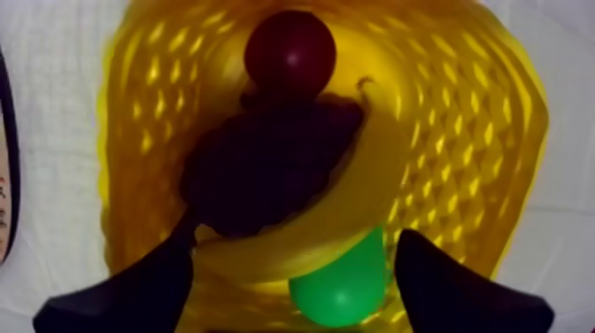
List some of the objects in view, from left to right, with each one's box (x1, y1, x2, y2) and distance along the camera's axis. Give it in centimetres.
yellow plastic basket: [99, 0, 548, 332], 17.0 cm
yellow banana: [196, 81, 406, 283], 17.0 cm
dark red ball: [244, 11, 336, 98], 15.3 cm
green ball: [290, 228, 387, 328], 18.7 cm

